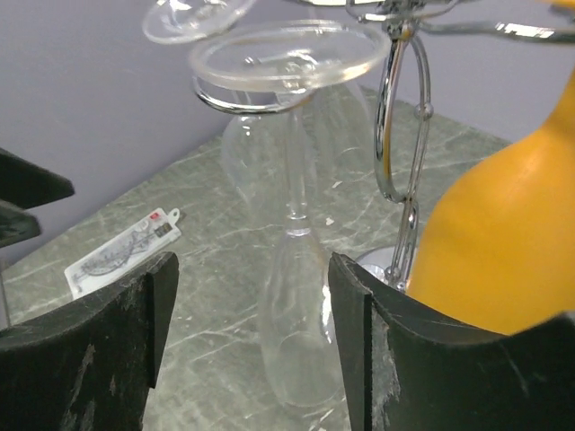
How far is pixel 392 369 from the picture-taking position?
75 mm

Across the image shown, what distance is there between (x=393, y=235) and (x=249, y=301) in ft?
0.649

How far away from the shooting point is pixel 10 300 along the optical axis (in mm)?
564

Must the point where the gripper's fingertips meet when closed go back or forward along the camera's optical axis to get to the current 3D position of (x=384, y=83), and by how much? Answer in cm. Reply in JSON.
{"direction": "forward", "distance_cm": 6.6}

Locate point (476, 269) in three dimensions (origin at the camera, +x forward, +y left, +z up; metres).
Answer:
(0.172, -0.081, -0.023)

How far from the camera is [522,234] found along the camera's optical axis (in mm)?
158

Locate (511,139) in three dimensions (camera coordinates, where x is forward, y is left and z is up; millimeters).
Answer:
(561, -315, 107)

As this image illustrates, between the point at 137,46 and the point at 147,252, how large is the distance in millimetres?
323

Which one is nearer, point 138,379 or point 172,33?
point 138,379

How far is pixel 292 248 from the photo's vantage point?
513mm

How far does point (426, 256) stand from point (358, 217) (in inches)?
12.78

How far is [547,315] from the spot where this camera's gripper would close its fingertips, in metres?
0.126

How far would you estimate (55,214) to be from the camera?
2.080 ft

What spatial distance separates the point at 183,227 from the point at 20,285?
0.272 metres

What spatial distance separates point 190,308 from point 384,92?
373 millimetres

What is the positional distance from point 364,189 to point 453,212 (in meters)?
0.379

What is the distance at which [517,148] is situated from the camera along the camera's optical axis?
16.3cm

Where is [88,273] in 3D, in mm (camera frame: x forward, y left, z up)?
(563, 296, -86)

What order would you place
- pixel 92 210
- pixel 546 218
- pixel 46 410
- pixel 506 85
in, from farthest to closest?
pixel 92 210 > pixel 506 85 > pixel 546 218 > pixel 46 410

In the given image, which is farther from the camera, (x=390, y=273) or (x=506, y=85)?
(x=506, y=85)

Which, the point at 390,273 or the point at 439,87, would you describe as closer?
the point at 390,273

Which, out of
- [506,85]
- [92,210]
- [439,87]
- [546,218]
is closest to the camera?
[546,218]

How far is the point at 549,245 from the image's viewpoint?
0.512ft

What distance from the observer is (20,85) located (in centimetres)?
52.4

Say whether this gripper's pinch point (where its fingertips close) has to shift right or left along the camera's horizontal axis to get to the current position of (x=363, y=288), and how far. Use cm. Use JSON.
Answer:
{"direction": "right", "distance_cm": 3.3}

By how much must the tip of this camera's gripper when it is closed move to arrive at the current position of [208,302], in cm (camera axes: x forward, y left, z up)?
(33.7, 8.6, -9.1)

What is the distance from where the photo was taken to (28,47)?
0.509 metres
